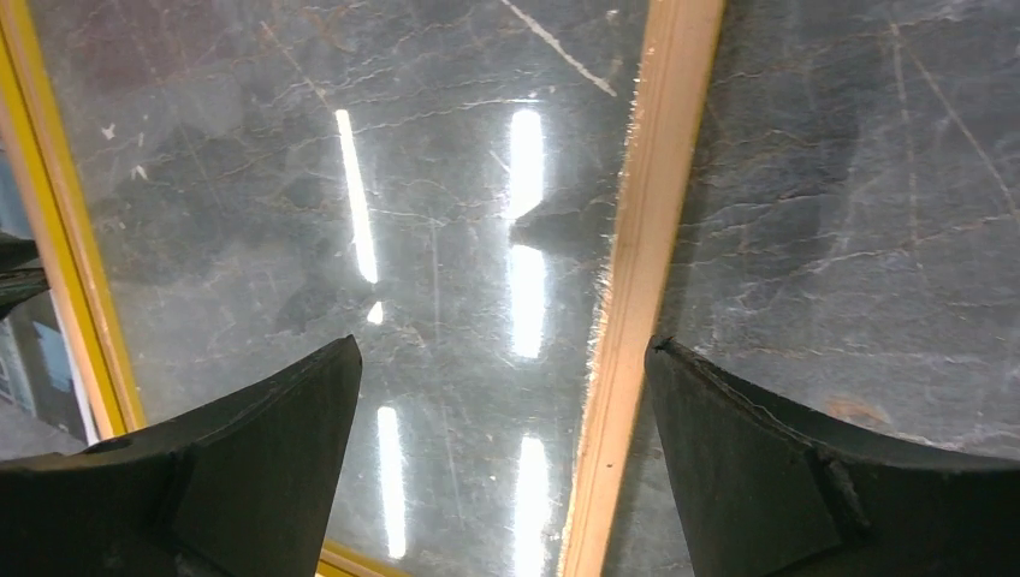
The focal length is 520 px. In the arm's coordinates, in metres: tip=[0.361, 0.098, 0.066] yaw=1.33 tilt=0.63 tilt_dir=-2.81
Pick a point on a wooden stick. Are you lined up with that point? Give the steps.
Wooden stick: at (681, 29)
Going straight down, the gripper lands at: (557, 284)
Offset right in the picture ≈ 0.035 m
Offset up in the picture ≈ 0.087 m
Picture right, in the arm's axes = (cos(yaw), sin(yaw)) = (cos(1.33), sin(1.33)) = (0.238, 0.971)
Picture up, in the arm's axes = (-sin(yaw), cos(yaw)) = (-0.971, 0.238)
Move = offset right × picture right + offset up × picture up = 0.035 × (0.238, 0.971) + 0.087 × (-0.971, 0.238) = (-0.076, 0.055) m
Target = tip + move = (0.361, 0.098) + (-0.076, 0.055) = (0.285, 0.153) m
Length of the move = √((-0.076)² + 0.055²) = 0.094 m
Lined up (within 0.02 m)? 0.094 ≥ 0.02, so no
